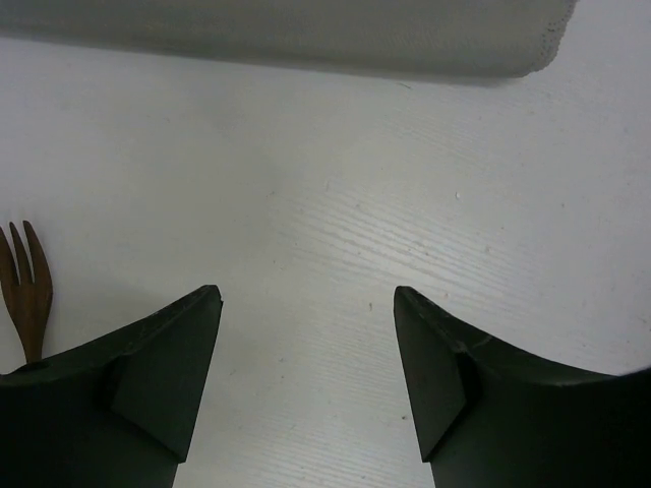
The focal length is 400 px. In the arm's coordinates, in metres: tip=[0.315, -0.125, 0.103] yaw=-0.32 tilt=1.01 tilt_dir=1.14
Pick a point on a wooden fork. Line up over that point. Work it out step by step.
Wooden fork: at (25, 290)
Where the gripper would land: (292, 293)
Error right in the image ≈ -0.146 m
Error up in the image ≈ 0.002 m
Image right, in the arm's axes = (cos(yaw), sin(yaw)) = (cos(-0.32), sin(-0.32)) = (0.949, -0.315)
Image up, in the arm's axes = (-sin(yaw), cos(yaw)) = (0.315, 0.949)
Move = error right × image right + error up × image up = -0.146 × (0.949, -0.315) + 0.002 × (0.315, 0.949) = (-0.138, 0.048) m
Goal = tip + move = (0.315, -0.125) + (-0.138, 0.048) = (0.177, -0.077) m
Length of the move = √((-0.138)² + 0.048²) = 0.146 m
Lined up before moving (within 0.02 m)? 0.146 ≥ 0.02, so no
